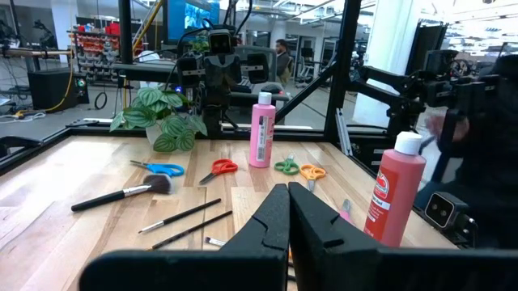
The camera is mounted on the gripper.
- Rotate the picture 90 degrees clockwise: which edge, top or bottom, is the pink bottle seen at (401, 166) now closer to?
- bottom
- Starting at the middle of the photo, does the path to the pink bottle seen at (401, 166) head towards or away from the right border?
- towards
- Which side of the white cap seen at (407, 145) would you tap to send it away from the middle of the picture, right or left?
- left
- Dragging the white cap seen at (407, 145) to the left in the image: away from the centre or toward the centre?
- toward the centre
